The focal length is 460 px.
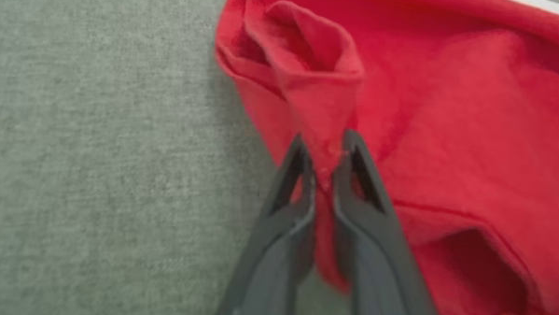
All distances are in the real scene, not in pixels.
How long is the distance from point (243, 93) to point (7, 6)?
9.2 cm

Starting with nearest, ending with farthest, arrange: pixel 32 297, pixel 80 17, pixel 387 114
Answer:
1. pixel 32 297
2. pixel 387 114
3. pixel 80 17

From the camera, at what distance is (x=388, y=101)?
5.45 inches

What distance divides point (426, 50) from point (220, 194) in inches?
3.40

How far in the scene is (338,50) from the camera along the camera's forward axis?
130 millimetres

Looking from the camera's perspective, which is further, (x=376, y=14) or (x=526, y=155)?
(x=376, y=14)

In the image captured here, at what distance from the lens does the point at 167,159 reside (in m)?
0.131

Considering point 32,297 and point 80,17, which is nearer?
point 32,297

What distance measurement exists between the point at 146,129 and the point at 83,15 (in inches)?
2.30

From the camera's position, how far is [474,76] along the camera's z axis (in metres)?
0.138

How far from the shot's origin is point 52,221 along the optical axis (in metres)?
0.116

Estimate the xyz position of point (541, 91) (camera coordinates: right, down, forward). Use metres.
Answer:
(0.091, -0.022, 0.149)

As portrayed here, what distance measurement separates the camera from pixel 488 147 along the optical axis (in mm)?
123

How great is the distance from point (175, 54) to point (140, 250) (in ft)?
0.231

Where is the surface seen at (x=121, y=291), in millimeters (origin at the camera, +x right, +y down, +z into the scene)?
(-35, 30, 109)

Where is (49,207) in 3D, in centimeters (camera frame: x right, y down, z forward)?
(-5.6, 1.2, 11.8)

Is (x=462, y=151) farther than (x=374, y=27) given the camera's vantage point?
No

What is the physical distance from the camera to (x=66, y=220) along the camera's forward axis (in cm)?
11.7

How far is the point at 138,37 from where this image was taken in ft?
0.522

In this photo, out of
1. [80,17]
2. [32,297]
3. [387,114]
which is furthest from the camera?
[80,17]

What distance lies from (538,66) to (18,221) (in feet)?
0.543

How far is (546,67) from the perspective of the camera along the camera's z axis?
0.502ft
